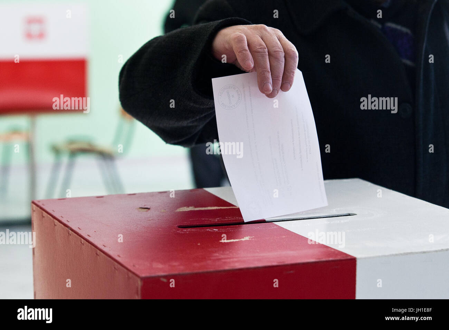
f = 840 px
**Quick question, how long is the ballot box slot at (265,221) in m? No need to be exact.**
Roughly 0.3m.

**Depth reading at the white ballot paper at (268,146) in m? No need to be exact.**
Roughly 1.3m from the viewpoint.

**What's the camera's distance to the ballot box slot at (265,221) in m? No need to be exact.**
The depth is 1.3m.

